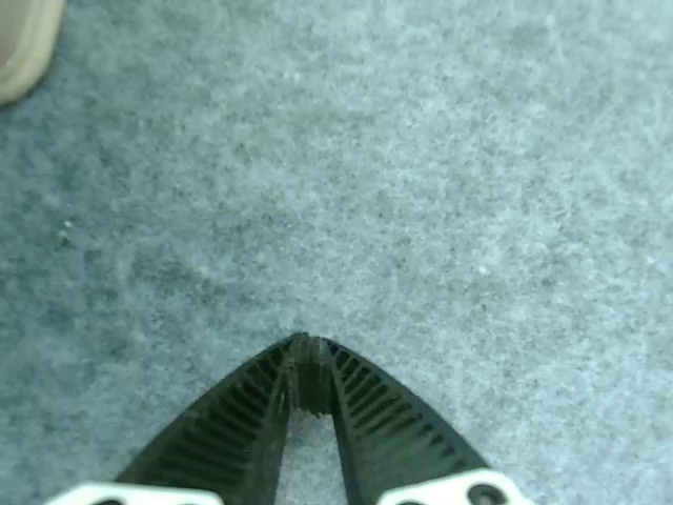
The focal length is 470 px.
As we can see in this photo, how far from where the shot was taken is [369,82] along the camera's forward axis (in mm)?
131

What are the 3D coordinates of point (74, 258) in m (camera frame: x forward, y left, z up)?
(0.120, 0.068, -0.001)

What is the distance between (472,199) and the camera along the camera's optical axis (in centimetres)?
13.4

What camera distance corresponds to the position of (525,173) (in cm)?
13.6

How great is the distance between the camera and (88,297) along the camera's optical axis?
12.0cm

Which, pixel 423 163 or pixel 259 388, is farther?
pixel 423 163

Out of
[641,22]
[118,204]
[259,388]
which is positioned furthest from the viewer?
[641,22]

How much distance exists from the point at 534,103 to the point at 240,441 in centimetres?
11.8

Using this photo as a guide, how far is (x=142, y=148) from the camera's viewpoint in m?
0.123

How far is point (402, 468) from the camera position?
7.9 cm

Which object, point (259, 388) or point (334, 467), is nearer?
point (259, 388)

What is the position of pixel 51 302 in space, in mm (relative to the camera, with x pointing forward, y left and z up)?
(118, 74, -12)

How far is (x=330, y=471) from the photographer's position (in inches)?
4.90

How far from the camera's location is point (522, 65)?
0.137 metres

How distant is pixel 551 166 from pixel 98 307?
12.9 centimetres

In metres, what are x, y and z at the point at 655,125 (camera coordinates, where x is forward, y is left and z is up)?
(0.142, -0.092, 0.038)

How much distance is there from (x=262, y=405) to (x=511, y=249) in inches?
3.20

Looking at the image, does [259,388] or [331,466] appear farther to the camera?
[331,466]

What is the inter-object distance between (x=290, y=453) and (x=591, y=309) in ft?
0.306

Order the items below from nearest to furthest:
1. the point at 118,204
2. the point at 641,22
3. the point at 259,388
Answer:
the point at 259,388 → the point at 118,204 → the point at 641,22

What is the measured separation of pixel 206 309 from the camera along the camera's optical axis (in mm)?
123

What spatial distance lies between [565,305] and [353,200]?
0.222 ft

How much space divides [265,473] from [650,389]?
115 mm
